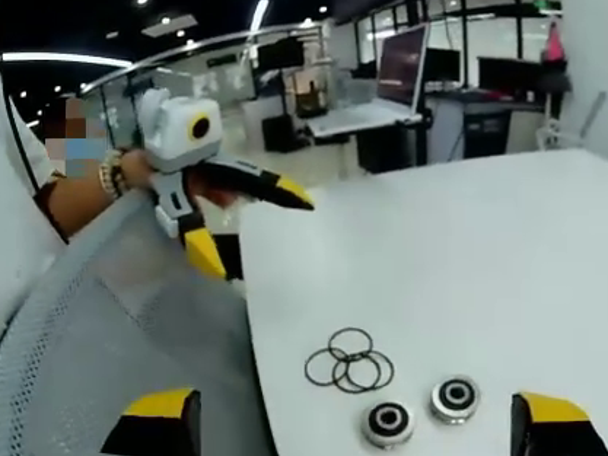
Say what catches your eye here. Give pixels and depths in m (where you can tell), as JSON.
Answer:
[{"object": "wheels", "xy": [455, 398], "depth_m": 0.193}, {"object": "rings", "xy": [350, 367]}]

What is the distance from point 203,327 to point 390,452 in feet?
0.694

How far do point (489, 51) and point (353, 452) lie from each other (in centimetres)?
413.1

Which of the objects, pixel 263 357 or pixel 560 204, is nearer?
pixel 263 357

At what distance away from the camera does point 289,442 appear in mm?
207

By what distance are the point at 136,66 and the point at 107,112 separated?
3.088ft

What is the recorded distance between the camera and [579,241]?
1.140 ft

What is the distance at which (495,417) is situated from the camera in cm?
18.2

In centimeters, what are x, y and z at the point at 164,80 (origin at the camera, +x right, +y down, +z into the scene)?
(-256.2, -257.2, 460.5)

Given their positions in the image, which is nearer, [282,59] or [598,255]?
[598,255]

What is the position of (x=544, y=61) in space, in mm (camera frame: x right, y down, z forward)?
(1772, -1354, 1577)

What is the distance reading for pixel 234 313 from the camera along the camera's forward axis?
354mm

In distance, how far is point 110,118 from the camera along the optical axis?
4.453 m

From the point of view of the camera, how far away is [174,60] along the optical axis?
4.533 meters

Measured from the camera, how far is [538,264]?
0.328 meters

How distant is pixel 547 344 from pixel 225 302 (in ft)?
1.194

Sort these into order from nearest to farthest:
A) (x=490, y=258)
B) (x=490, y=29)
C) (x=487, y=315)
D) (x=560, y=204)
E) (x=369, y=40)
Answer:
1. (x=487, y=315)
2. (x=490, y=258)
3. (x=560, y=204)
4. (x=490, y=29)
5. (x=369, y=40)

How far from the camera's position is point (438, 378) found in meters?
0.232
